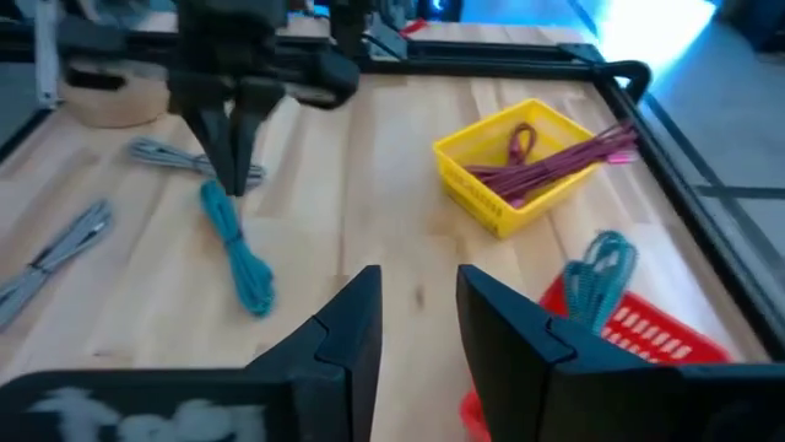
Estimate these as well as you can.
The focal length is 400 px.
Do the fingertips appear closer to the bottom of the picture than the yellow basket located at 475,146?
Yes.
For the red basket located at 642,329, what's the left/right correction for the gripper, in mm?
Right 163 mm.
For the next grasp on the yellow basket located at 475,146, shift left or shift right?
Right.
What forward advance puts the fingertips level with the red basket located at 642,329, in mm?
Roughly 134 mm.
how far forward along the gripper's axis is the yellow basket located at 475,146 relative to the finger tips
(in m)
Roughly 0.324 m.
